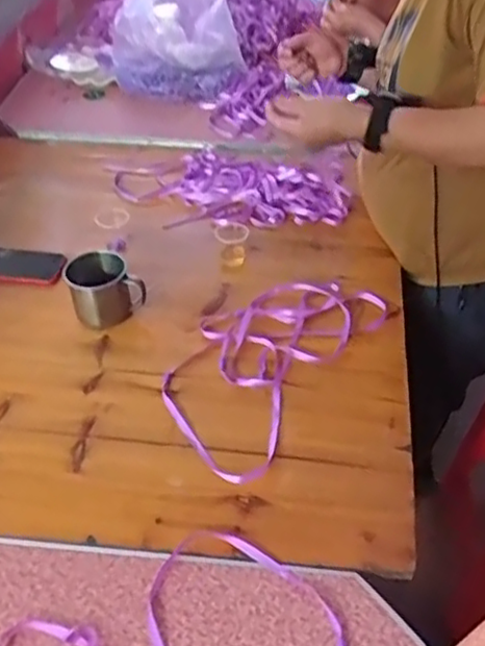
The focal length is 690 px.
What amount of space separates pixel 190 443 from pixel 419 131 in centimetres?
49.5

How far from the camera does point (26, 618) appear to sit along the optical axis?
671 millimetres

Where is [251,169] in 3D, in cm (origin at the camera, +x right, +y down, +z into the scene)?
(1.6, -27.0, 122.4)

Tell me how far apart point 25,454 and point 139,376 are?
17.2 cm

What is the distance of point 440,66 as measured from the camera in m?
0.990

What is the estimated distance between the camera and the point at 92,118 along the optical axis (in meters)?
1.555

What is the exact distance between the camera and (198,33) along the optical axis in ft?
4.850

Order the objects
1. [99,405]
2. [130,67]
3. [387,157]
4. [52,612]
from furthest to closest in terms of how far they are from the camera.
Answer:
[130,67] > [387,157] > [99,405] > [52,612]

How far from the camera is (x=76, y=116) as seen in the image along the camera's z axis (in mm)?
1557

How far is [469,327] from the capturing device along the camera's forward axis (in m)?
1.080

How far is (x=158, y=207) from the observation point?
1234 millimetres

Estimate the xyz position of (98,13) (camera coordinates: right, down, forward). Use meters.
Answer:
(-0.370, -0.797, 1.818)

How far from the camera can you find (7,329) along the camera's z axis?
989 mm

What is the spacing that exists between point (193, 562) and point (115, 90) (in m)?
1.126

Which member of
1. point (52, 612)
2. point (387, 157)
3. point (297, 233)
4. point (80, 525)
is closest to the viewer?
point (52, 612)

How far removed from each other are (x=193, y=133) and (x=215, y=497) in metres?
0.933

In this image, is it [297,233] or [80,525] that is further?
[297,233]

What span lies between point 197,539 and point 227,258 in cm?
49.5

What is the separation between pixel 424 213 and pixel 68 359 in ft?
1.793

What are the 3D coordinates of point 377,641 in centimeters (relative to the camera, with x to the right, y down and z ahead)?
(12.8, 30.3, 64.8)

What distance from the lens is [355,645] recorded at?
0.647m

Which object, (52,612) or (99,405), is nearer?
(52,612)
